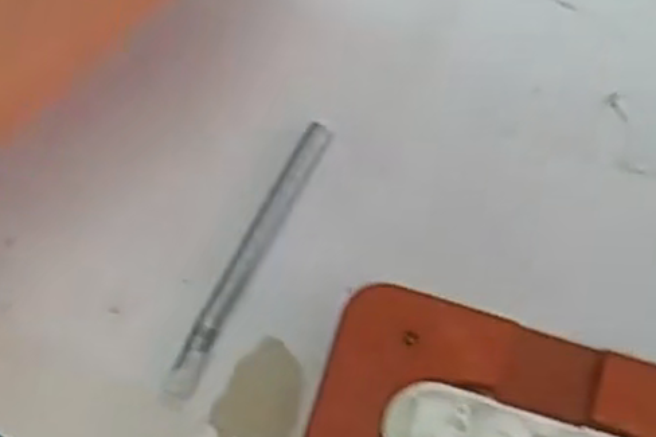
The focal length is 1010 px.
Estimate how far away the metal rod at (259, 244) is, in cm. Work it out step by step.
Endpoints: (321, 123), (171, 398)
Actual size: about 7.6 cm
Size in pixels = sqrt((321 - 171)^2 + (398 - 123)^2) = 313 px
Depth = focal length * actual size / size in pixels = 1010 * 7.6 / 313 = 24.5 cm
